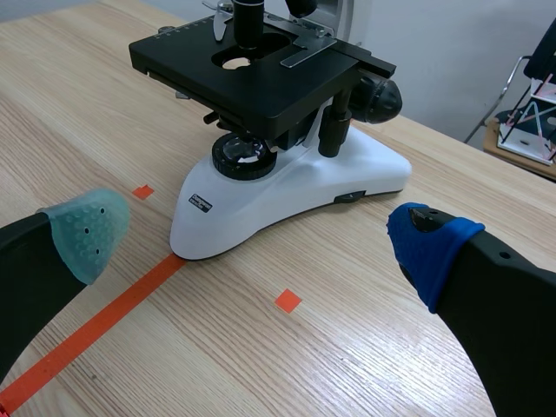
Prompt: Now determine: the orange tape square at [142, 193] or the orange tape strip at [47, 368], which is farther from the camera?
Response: The orange tape square

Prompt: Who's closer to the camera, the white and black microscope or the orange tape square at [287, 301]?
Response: The white and black microscope

